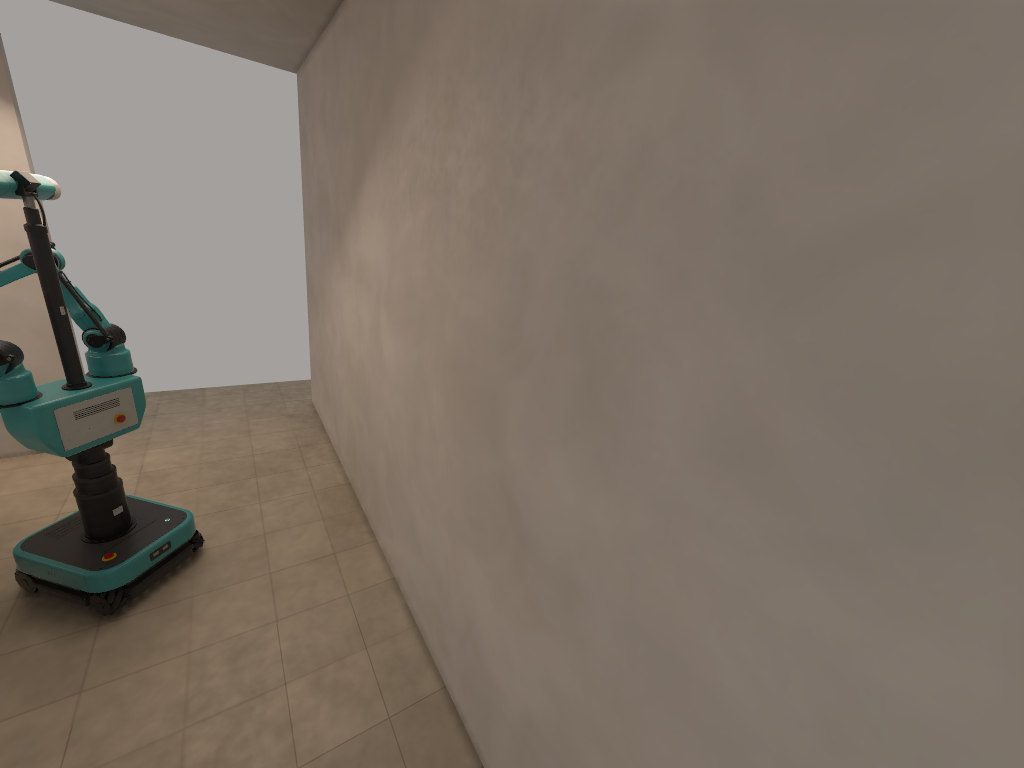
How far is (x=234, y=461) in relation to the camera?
117.89 inches

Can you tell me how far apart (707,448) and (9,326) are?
392.7cm

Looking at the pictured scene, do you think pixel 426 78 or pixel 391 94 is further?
pixel 391 94

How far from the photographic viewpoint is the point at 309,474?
2961 millimetres

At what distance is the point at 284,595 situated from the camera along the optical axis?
6.623 ft

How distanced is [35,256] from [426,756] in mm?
2333

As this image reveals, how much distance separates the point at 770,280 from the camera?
0.549 metres

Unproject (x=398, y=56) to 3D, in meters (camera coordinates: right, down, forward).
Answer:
(-0.421, -1.216, 1.510)

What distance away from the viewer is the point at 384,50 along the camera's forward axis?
1.618 meters

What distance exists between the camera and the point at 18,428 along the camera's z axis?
1.561 meters

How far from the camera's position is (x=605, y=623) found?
34.54 inches

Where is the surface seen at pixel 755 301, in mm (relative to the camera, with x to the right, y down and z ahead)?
(340, -115, 567)

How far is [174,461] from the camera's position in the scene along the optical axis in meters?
2.906

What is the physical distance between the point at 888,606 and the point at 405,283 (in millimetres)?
1624

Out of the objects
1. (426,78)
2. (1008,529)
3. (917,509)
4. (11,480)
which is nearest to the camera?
(1008,529)

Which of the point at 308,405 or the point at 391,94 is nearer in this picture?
the point at 391,94

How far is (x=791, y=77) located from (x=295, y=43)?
3.265m

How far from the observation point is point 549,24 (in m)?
0.848

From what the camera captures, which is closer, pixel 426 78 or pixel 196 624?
pixel 426 78

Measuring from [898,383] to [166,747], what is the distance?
2275 mm

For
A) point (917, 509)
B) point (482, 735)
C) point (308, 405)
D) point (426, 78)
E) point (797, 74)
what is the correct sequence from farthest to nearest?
point (308, 405) → point (482, 735) → point (426, 78) → point (797, 74) → point (917, 509)

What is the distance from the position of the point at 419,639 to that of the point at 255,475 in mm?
1778

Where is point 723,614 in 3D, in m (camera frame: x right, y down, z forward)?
(0.338, 0.369, 0.650)
